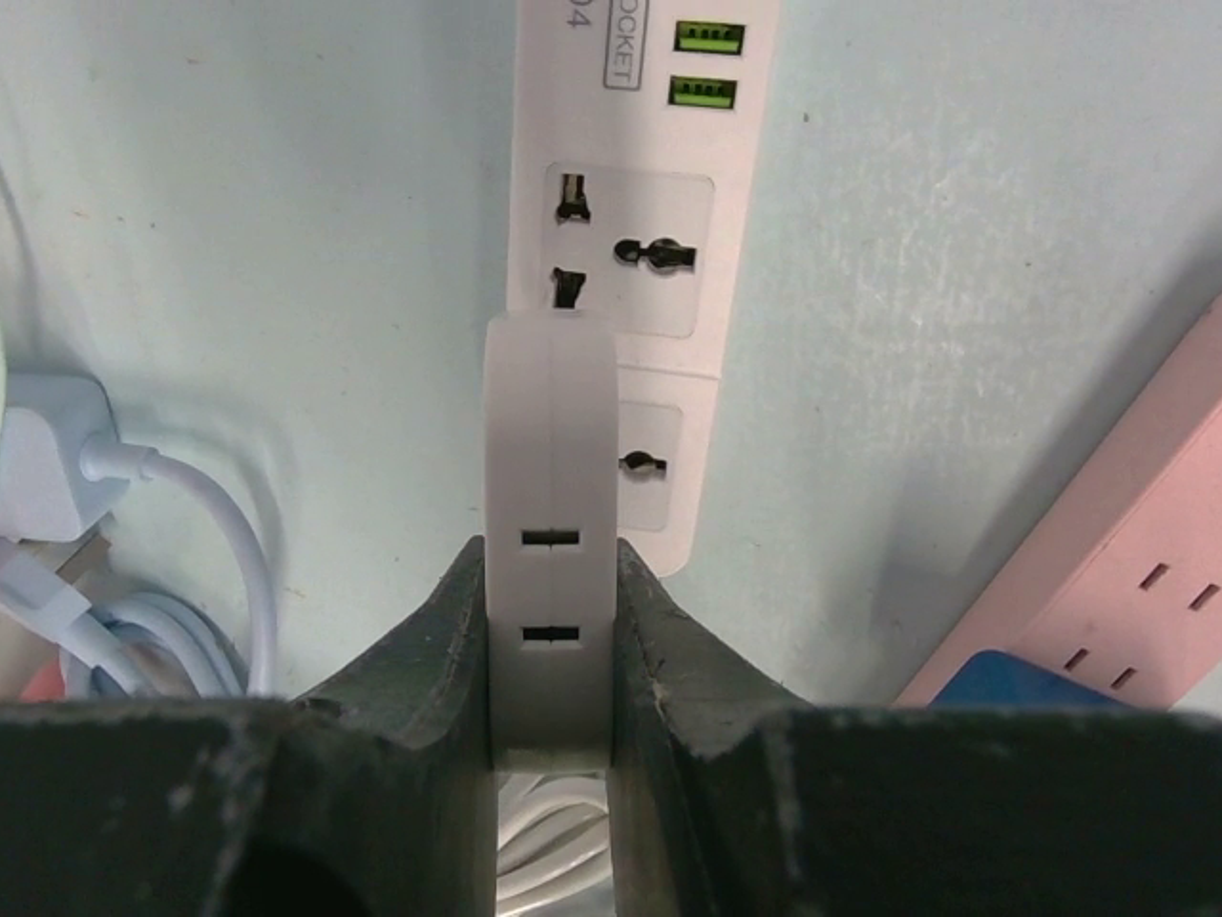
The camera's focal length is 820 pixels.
**If the white power strip were slid to the white plug, which way would it move in the image, down or up?**
down

**Looking at the gripper camera image, is the white plug narrower than 4.3 cm?**
yes

**Versus the white power strip, is the white plug closer or farther in camera depth?**
closer

